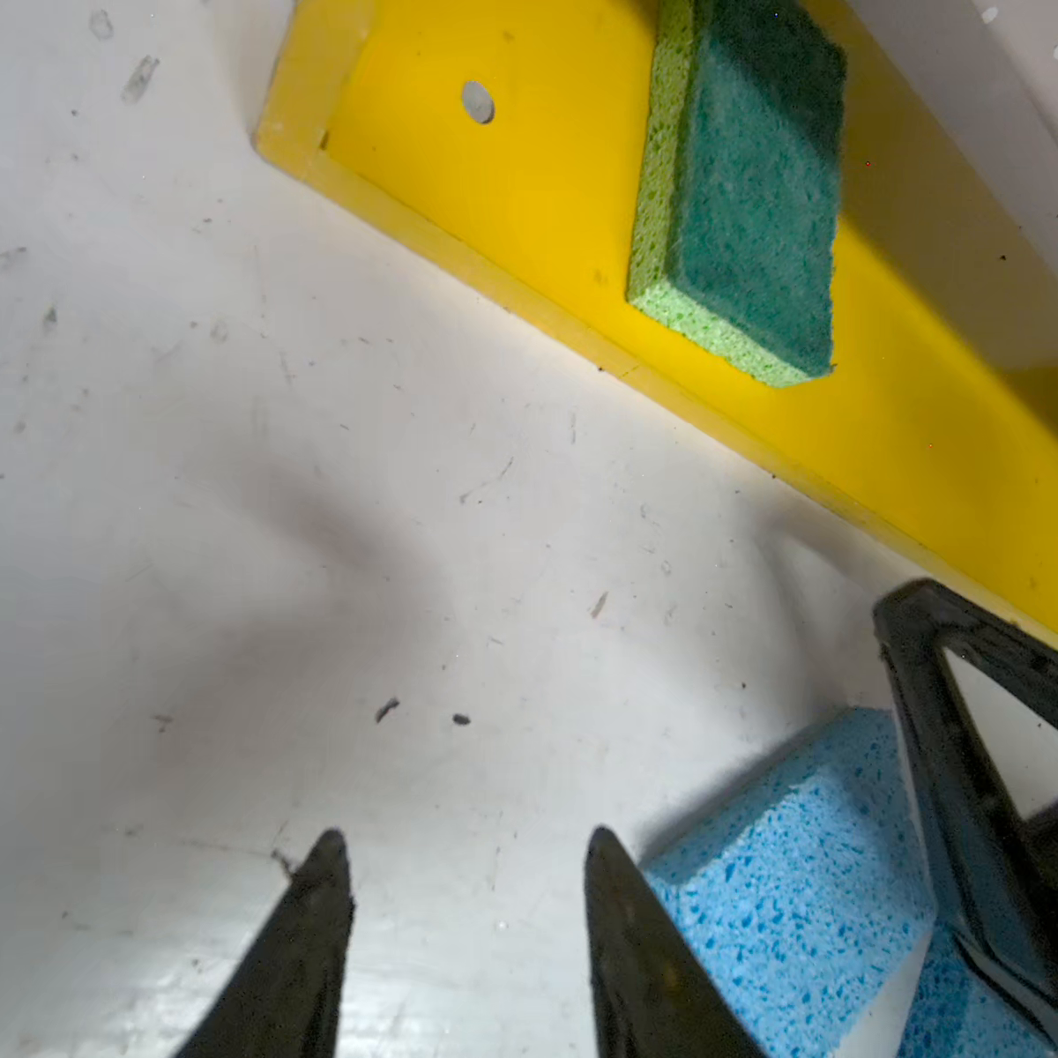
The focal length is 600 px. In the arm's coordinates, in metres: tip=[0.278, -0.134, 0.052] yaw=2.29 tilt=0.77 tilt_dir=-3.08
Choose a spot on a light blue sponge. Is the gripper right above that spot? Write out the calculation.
Light blue sponge: at (964, 1023)
Spot straight below the gripper: (356, 785)
Offset right in the image ≈ 0.230 m
Offset up in the image ≈ -0.109 m
Image right, in the arm's axes = (cos(yaw), sin(yaw)) = (cos(2.29), sin(2.29)) = (-0.659, 0.752)
Image up, in the arm's axes = (-sin(yaw), cos(yaw)) = (-0.752, -0.659)
Move = offset right × image right + offset up × image up = 0.230 × (-0.659, 0.752) + (-0.109) × (-0.752, -0.659) = (-0.070, 0.245) m
New position = tip + move = (0.278, -0.134) + (-0.070, 0.245) = (0.208, 0.111) m
Distance to move = √((-0.070)² + 0.245²) = 0.255 m
Lined up (within 0.02 m)? 0.255 ≥ 0.02, so no
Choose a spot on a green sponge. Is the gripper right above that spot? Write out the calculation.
Green sponge: at (734, 229)
Spot straight below the gripper: (356, 785)
Offset right in the image ≈ 0.096 m
Offset up in the image ≈ 0.134 m
Image right, in the arm's axes = (cos(yaw), sin(yaw)) = (cos(2.29), sin(2.29)) = (-0.659, 0.752)
Image up, in the arm's axes = (-sin(yaw), cos(yaw)) = (-0.752, -0.659)
Move = offset right × image right + offset up × image up = 0.096 × (-0.659, 0.752) + 0.134 × (-0.752, -0.659) = (-0.164, -0.016) m
New position = tip + move = (0.278, -0.134) + (-0.164, -0.016) = (0.114, -0.150) m
Distance to move = √((-0.164)² + (-0.016)²) = 0.165 m
Lined up (within 0.02 m)? 0.165 ≥ 0.02, so no
